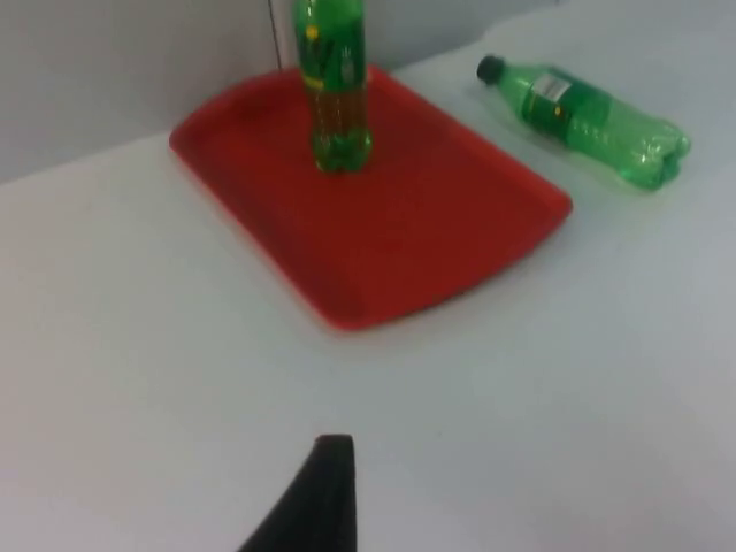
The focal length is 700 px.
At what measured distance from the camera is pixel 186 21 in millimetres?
698

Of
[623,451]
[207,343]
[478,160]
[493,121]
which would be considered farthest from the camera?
[493,121]

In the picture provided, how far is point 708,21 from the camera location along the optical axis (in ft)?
2.910

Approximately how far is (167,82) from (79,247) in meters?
0.204

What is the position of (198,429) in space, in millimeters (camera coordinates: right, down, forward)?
(-122, 98, 495)

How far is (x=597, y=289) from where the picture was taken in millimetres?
571

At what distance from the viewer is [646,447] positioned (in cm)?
46.8

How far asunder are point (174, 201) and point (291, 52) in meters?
0.229

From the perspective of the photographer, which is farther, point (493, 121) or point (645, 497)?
point (493, 121)

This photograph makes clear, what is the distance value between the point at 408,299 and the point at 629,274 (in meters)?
0.183

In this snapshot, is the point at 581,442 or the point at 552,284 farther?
the point at 552,284

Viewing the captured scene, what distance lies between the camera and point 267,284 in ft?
1.943

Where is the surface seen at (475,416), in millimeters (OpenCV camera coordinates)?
(72, 89, 491)

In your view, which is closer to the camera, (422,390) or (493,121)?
(422,390)

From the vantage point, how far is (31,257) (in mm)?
630

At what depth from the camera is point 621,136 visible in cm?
64.1

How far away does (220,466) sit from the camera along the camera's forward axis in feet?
1.553

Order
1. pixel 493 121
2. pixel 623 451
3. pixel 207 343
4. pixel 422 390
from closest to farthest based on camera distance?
pixel 623 451 → pixel 422 390 → pixel 207 343 → pixel 493 121

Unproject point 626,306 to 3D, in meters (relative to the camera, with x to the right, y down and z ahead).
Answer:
(0.199, 0.014, 0.556)

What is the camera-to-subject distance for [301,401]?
0.506 metres

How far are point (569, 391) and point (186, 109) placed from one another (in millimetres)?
499

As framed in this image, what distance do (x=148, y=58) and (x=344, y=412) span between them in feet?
1.395

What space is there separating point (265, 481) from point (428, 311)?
0.610ft
